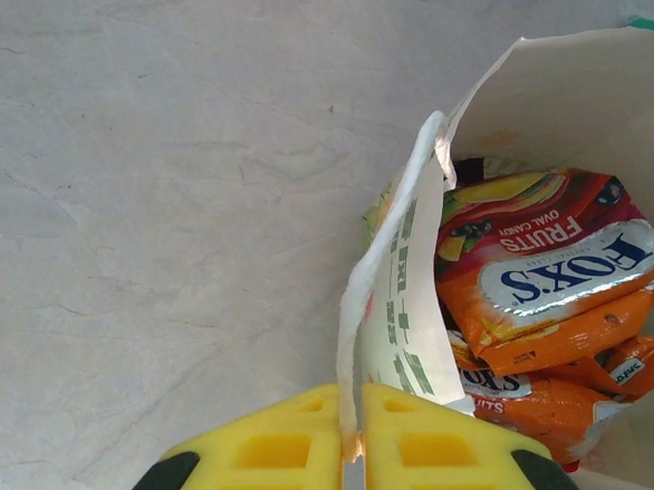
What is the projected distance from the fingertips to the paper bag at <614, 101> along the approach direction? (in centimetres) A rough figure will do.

about 16 cm

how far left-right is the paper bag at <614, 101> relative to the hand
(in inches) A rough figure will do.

right by 5 in

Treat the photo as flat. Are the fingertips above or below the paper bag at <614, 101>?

below

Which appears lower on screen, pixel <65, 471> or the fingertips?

pixel <65, 471>

